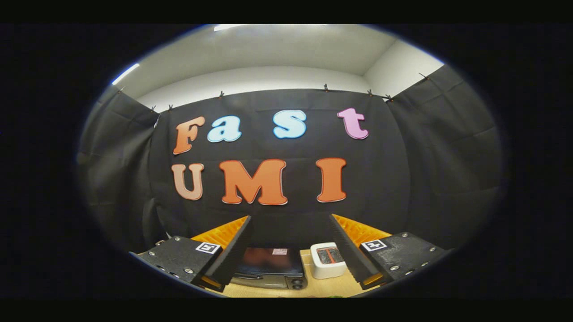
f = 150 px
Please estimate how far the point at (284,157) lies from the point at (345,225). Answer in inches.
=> 25.2 in
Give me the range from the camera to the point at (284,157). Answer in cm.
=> 74.1 cm
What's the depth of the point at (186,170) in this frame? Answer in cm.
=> 72.6 cm
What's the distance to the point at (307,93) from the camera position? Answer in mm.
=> 824 mm
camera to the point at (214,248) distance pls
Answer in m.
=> 0.070 m
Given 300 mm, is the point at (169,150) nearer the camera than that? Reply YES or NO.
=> NO
